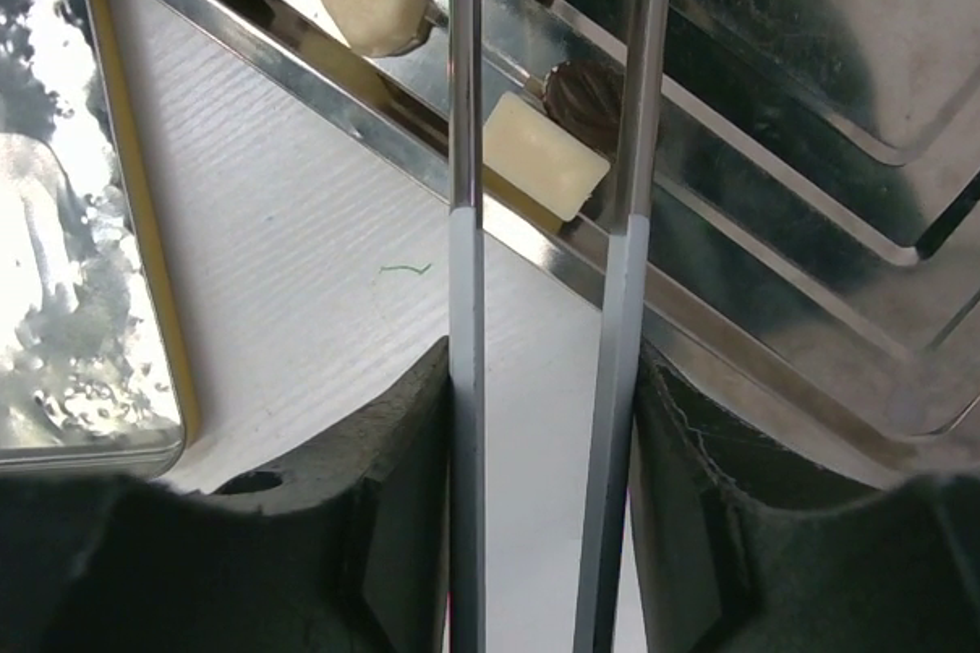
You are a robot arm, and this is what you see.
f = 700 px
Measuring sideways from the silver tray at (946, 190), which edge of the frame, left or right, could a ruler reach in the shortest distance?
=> Right
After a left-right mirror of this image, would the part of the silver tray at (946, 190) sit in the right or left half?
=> Left
